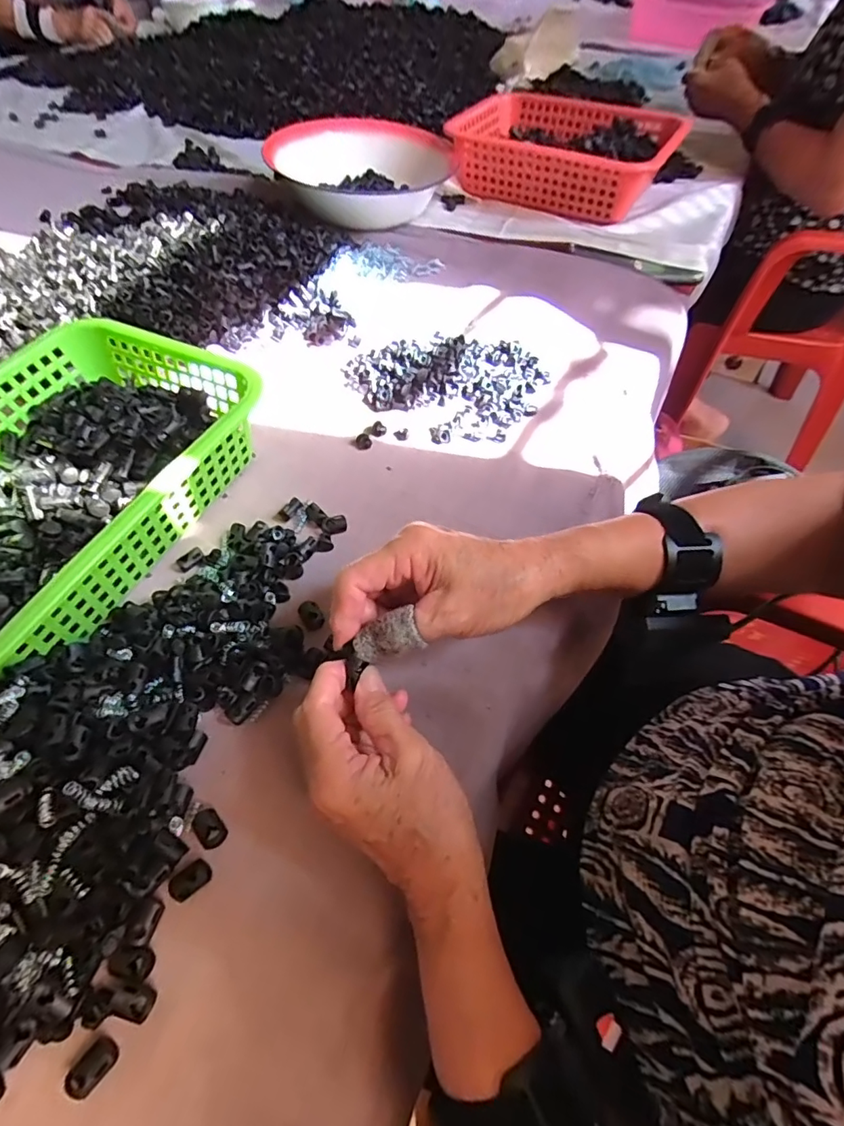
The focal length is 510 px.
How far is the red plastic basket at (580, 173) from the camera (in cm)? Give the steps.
Edges: (444, 123), (671, 156)
Actual span ≈ 34.3 cm
Span in the image = sqrt((671 - 444)^2 + (156 - 123)^2) = 229 px
Distance = focal length * actual span / span in the image = 510 * 34.3 / 229 = 76.4 cm
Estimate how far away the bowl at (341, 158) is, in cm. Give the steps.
Edges: (263, 161), (451, 161)
Actual span ≈ 26.6 cm
Span in the image = 451 - 263 = 188 px
Distance = focal length * actual span / span in the image = 510 * 26.6 / 188 = 72.2 cm
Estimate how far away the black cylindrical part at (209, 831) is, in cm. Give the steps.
Edges: (196, 811), (220, 845)
Actual span ≈ 2.3 cm
Span in the image = sqrt((220 - 196)^2 + (845 - 811)^2) = 42 px
Distance = focal length * actual span / span in the image = 510 * 2.3 / 42 = 27.9 cm
